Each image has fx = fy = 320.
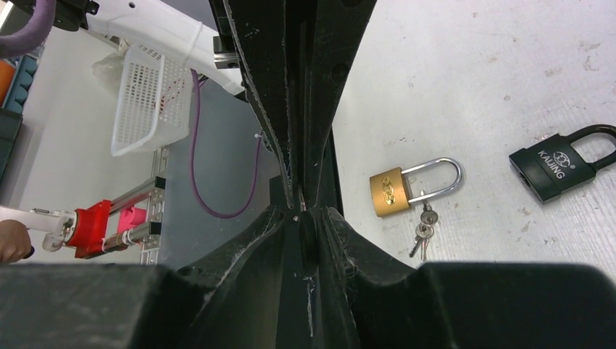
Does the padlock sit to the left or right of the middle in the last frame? right
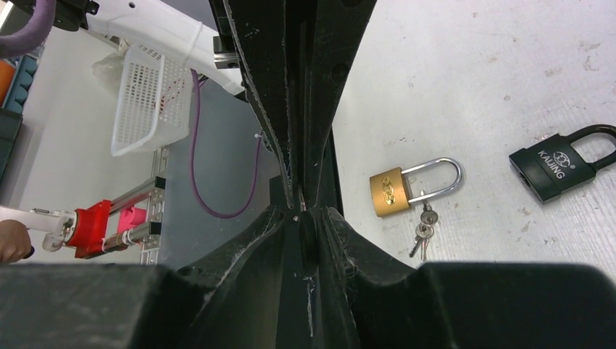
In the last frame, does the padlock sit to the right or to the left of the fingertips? right
